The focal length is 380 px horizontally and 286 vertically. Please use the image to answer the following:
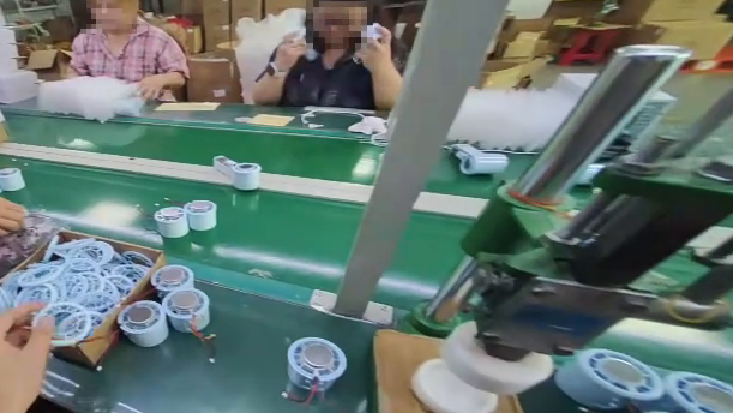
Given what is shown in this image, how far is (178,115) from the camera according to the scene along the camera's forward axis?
1193 millimetres

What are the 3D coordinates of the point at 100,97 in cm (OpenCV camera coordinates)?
(-87.1, -51.6, 109.2)

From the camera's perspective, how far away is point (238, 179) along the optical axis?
75.8cm

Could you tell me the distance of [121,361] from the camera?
39.3cm

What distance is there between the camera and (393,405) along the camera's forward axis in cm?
39.8

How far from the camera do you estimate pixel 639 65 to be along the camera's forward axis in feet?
0.933

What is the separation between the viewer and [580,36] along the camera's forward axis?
180.70 inches

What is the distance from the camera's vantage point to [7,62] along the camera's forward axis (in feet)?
3.817

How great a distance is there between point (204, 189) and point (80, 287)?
1.554ft

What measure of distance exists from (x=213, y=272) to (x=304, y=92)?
0.986 meters

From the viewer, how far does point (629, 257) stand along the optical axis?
259 mm

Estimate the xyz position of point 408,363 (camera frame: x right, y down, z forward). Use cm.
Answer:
(3.9, 21.6, 44.2)

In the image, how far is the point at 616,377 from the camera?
0.483m

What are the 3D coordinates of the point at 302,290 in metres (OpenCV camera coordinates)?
(-0.086, 0.159, 0.550)

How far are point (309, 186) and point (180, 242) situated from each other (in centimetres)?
33.1
